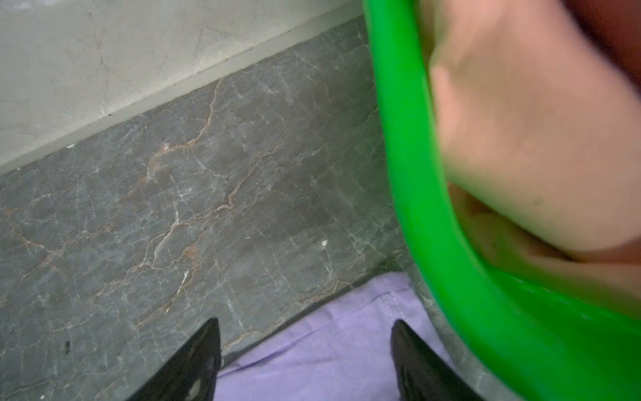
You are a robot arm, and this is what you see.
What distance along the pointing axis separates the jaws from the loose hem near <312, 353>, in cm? 2.9 cm
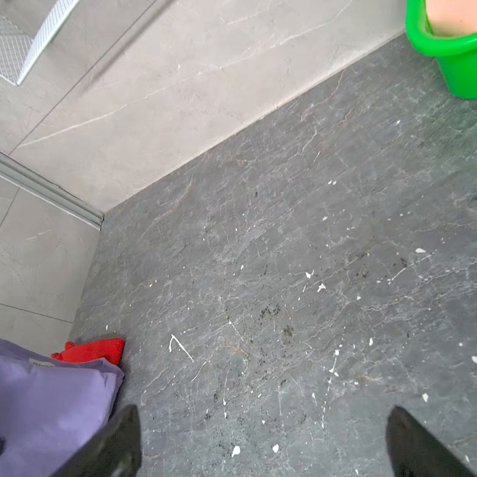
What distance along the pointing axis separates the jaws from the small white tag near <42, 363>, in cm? 22.7 cm
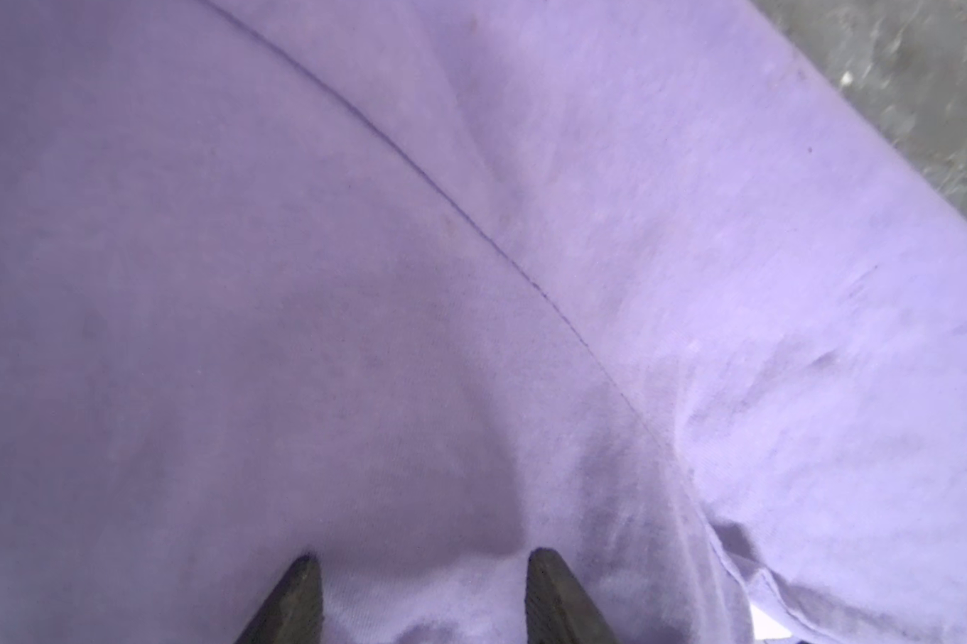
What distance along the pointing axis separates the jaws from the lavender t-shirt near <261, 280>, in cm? 2.7 cm
